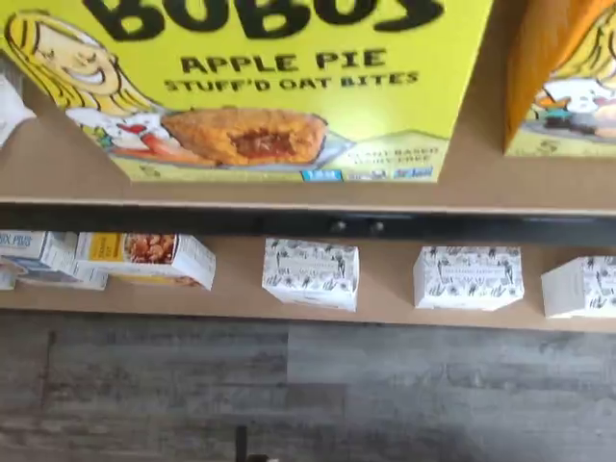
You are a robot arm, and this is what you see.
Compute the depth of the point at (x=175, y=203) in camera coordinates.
29.4 cm.
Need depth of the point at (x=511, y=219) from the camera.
28.6 cm.
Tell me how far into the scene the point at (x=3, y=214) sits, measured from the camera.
32.7 cm.
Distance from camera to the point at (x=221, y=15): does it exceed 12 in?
Nope.
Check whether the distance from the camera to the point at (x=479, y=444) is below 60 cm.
Nope.
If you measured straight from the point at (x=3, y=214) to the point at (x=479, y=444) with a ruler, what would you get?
80.4 cm.
